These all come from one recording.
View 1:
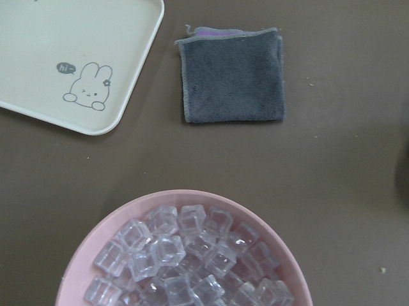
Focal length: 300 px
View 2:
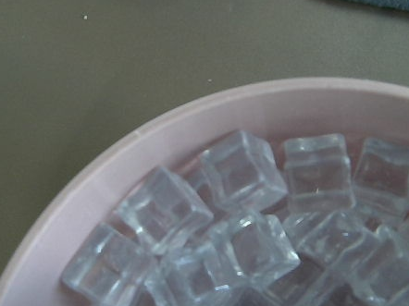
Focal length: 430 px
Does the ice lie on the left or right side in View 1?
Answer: left
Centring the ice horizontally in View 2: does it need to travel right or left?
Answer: right
